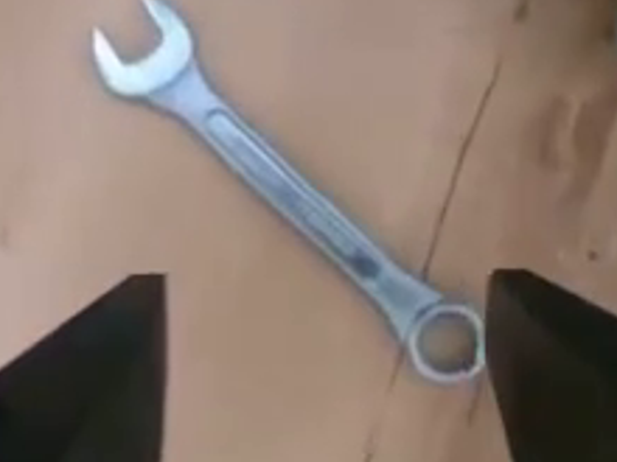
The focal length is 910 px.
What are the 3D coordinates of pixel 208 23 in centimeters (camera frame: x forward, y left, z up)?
(23.0, 2.6, 5.4)

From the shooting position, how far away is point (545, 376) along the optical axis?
3.58 inches

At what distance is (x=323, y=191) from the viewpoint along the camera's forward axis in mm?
234

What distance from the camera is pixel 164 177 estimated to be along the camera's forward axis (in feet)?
0.760

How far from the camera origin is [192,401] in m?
0.235

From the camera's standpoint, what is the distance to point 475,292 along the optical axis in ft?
0.779

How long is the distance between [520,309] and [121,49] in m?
0.158

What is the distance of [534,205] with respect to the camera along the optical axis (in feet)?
0.777

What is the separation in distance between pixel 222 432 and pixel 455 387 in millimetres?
60

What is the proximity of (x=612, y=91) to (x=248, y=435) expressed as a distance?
5.06 inches

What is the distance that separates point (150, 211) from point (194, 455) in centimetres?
6.3

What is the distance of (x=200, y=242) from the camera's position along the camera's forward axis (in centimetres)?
23.3

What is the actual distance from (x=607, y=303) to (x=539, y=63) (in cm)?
6.4

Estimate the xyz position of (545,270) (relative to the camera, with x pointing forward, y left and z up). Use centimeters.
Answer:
(23.8, -6.0, -1.0)

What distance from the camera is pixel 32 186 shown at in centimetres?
23.0

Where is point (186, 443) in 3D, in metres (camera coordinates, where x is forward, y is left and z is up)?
(0.235, 0.032, -0.054)

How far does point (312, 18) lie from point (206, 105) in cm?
3.5

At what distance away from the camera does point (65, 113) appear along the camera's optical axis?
9.03 inches
